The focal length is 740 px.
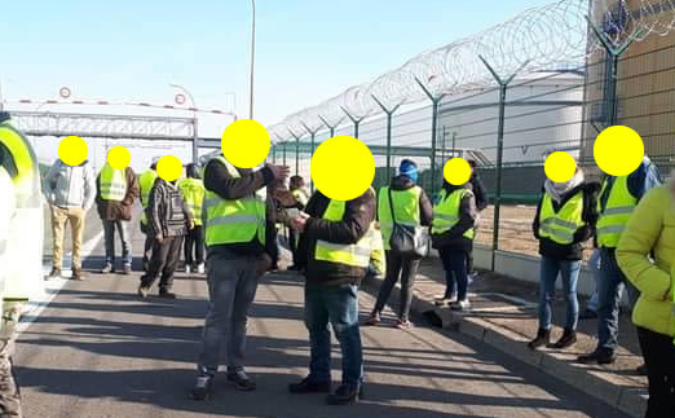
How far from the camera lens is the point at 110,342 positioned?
22.9 ft

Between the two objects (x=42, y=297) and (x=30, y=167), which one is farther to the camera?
(x=42, y=297)

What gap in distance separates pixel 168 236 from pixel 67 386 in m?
4.23

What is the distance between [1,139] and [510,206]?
37.1 ft

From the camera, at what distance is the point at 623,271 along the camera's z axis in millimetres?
3455

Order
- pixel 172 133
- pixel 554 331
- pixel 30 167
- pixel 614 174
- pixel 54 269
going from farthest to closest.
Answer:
1. pixel 172 133
2. pixel 54 269
3. pixel 554 331
4. pixel 614 174
5. pixel 30 167

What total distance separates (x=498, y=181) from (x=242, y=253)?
253 inches

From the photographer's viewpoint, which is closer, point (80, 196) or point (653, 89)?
point (653, 89)

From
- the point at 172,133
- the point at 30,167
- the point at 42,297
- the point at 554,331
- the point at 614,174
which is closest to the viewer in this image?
the point at 30,167

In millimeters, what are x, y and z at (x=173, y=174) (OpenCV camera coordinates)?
(-2109, -451, 9694)

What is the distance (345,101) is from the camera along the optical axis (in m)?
15.1

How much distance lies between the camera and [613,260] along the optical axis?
563 centimetres

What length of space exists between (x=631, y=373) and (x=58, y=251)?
8.27 metres

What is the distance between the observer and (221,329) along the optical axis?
5.23 meters

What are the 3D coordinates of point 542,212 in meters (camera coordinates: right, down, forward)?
(1.81, 0.03, 6.47)

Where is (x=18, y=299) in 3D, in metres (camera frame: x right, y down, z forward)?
(-1.51, 0.43, 3.60)

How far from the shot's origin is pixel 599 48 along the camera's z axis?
27.0 feet

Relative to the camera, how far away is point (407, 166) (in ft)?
24.1

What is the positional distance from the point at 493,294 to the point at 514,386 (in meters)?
4.11

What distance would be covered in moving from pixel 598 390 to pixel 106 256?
8.69 meters

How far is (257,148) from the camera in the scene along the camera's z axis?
201 inches

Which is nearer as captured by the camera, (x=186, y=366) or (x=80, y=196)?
(x=186, y=366)

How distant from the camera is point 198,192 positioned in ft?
34.4
